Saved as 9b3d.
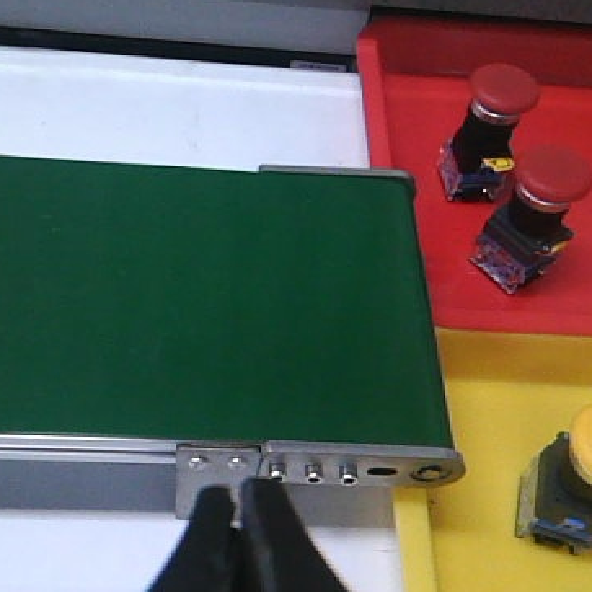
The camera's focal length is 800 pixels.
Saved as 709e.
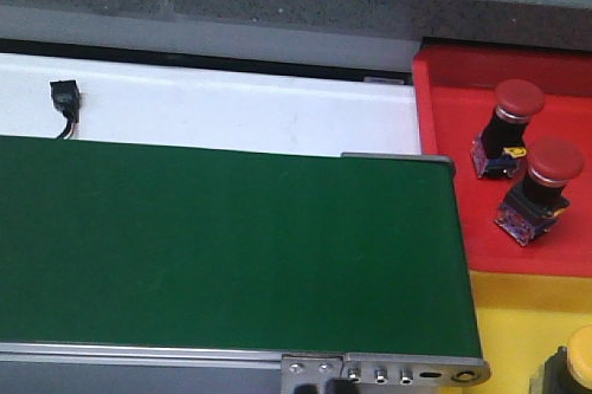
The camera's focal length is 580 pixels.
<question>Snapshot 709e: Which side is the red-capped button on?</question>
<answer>right</answer>
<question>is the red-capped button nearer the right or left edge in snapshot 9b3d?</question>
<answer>right</answer>
